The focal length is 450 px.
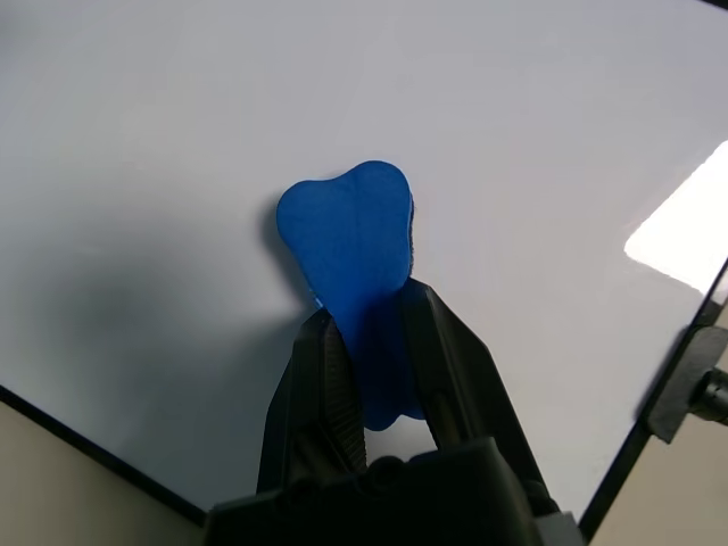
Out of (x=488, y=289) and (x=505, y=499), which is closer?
(x=505, y=499)

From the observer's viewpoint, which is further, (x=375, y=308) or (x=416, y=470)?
(x=375, y=308)

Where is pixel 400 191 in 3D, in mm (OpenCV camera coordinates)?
(13, -24, 131)

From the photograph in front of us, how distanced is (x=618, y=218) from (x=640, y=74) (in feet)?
0.164

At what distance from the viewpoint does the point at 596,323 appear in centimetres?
15.0

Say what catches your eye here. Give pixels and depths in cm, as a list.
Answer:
- blue eraser [350, 233]: 12.9 cm

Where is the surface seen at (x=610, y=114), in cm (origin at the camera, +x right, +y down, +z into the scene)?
(8.6, -5.4, 15.1)

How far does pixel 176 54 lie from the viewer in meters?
0.163

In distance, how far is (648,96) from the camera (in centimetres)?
15.0

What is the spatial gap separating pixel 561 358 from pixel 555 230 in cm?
4.4

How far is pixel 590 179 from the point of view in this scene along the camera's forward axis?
15.1 cm

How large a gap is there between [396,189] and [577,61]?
82 mm

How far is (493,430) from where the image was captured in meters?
0.080

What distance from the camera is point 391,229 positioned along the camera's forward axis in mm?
129

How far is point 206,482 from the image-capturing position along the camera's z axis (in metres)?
0.162

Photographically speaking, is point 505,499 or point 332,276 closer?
point 505,499

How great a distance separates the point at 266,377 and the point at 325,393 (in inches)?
2.76

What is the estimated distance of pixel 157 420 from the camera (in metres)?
0.164
